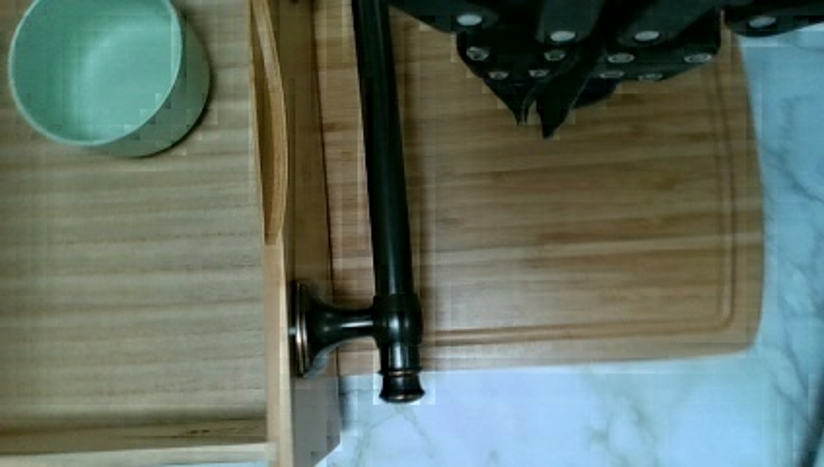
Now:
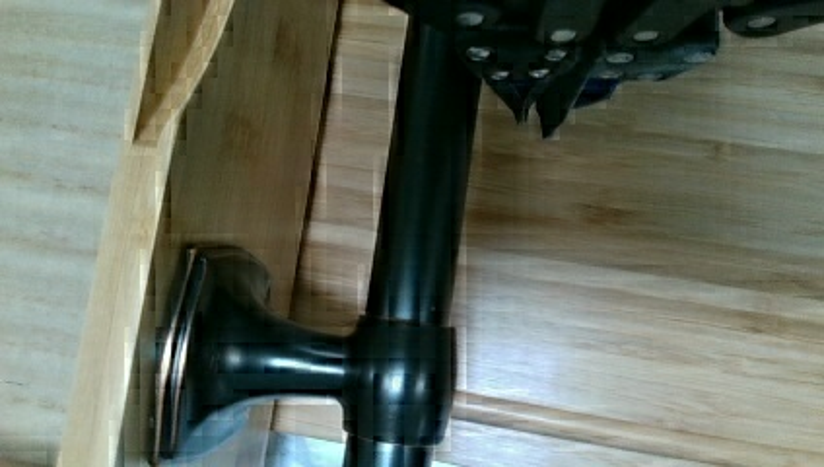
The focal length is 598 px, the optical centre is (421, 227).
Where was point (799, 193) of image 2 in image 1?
[547, 190]
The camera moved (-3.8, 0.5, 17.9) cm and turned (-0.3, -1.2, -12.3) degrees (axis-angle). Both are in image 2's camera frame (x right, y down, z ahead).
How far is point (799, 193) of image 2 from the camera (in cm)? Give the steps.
Match in image 1: (547, 190)
Lens distortion: small
Corrected for the turn = (547, 190) rotated by (0.3, 1.2, 12.3) degrees = (565, 216)
Parallax in x = 565 - 799 = -234 px
Pixels from centre = 565 - 421 = 144 px
Depth = (focal length × move right - pixels from centre × move ahead) / parallax = (598 × (-3.8) - 144 × 17.9) / (-234) = (-2272.4 - 2577.6) / (-234) = -4850 / (-234) = 20.7 cm
